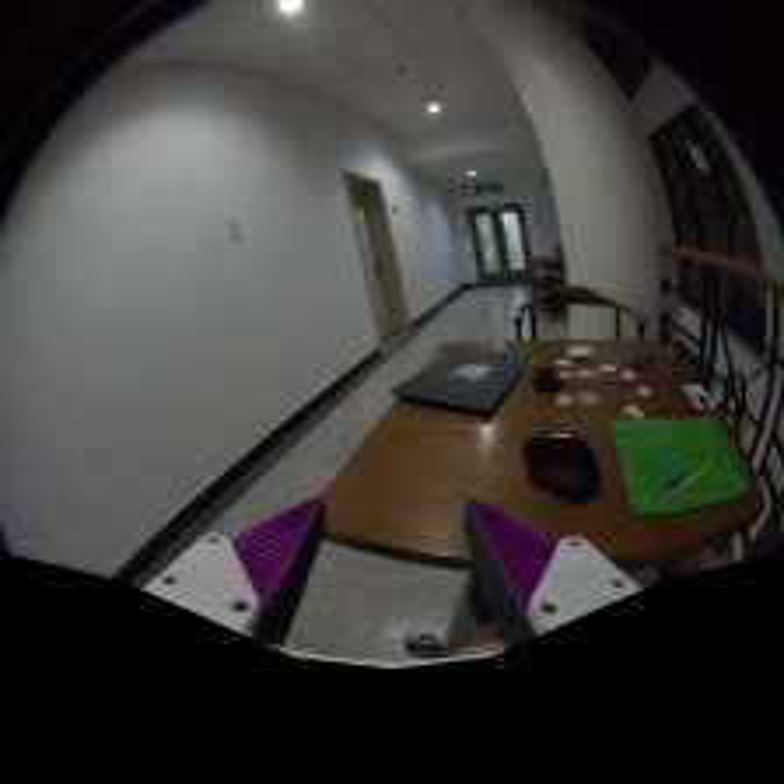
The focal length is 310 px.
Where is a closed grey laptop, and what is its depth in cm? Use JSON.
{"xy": [463, 386], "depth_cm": 61.0}
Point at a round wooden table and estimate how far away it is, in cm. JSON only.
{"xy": [439, 491], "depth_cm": 37.2}
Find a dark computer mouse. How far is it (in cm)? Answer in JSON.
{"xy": [561, 460], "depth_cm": 30.5}
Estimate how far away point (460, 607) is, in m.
0.796
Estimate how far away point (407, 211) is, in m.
3.885
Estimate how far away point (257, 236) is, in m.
1.686
